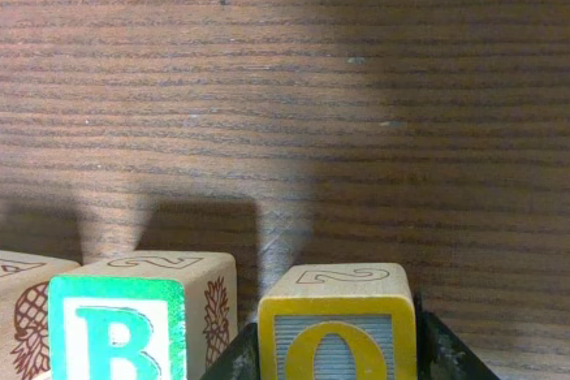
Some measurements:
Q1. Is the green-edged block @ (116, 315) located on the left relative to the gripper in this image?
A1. yes

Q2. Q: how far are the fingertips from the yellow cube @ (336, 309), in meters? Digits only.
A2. 0.02

